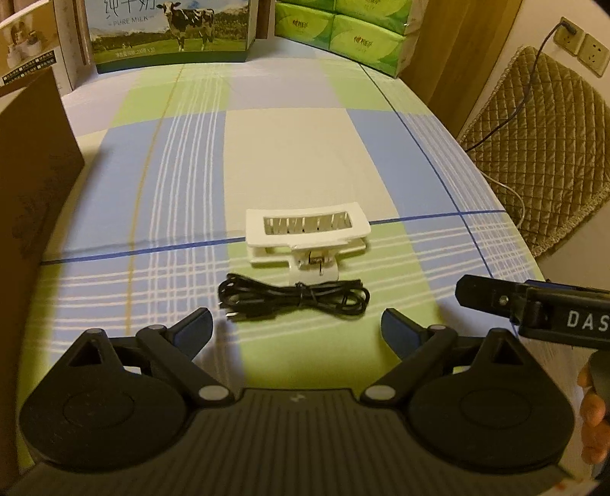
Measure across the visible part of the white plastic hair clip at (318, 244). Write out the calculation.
Real size ~ 8.4 cm
Edges: (247, 249), (364, 241)
Size in the image = sqrt((364 - 247)**2 + (249 - 241)**2) = 117 px
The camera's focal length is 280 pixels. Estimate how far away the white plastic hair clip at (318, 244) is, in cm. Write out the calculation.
Depth = focal length * real size / size in the image = 280 * 8.4 / 117 = 20.1 cm
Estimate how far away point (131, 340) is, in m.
0.09
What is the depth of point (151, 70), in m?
0.35
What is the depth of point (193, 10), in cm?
28.6
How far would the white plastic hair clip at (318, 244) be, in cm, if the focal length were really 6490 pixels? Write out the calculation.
Depth = focal length * real size / size in the image = 6490 * 8.4 / 117 = 465.9 cm
